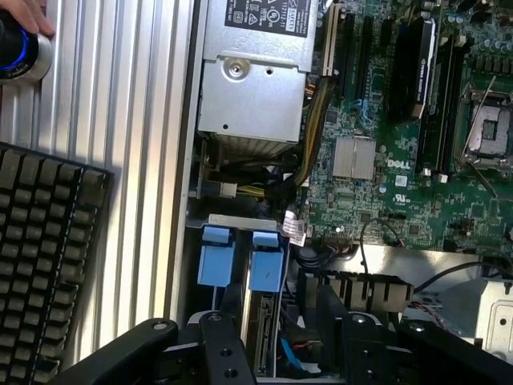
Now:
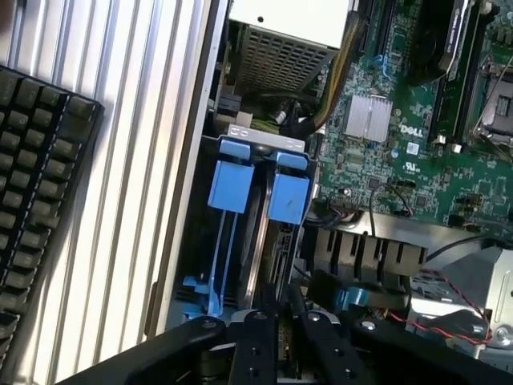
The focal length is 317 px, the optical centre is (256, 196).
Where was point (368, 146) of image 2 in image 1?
[357, 183]
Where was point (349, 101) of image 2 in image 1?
[335, 144]
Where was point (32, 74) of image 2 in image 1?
[51, 152]
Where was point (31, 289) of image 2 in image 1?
[67, 337]
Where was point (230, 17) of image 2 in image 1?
[199, 128]
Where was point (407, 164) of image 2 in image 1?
[397, 196]
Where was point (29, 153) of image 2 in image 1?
[54, 224]
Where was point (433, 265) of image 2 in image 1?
[432, 288]
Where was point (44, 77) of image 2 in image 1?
[61, 153]
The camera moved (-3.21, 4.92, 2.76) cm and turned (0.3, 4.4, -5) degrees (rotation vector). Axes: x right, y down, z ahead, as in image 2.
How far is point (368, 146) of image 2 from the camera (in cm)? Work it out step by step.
Match in image 1: (357, 183)
Lens distortion: small
Corrected for the turn = (357, 183) rotated by (-0.3, -4.4, 5) degrees = (331, 193)
Shift in y = 193 - 146 = 47 px
Pixels from centre = 193 - 196 = -3 px
Depth = (focal length * move down - pixels from centre * move ahead) / shift = (317 * 4.92 - (-3) * 2.76) / 47 = (1559.64 - (-8.28)) / 47 = 1567.92 / 47 = 33.4 cm
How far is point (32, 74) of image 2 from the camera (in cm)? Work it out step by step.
Match in image 1: (51, 152)
Lens distortion: small
Corrected for the turn = (51, 152) rotated by (-0.3, -4.4, 5) degrees = (20, 132)
Shift in y = 132 - 74 = 58 px
Pixels from centre = 132 - 196 = -64 px
Depth = (focal length * move down - pixels from centre * move ahead) / shift = (317 * 4.92 - (-64) * 2.76) / 58 = (1559.64 - (-176.64)) / 58 = 1736.28 / 58 = 29.9 cm
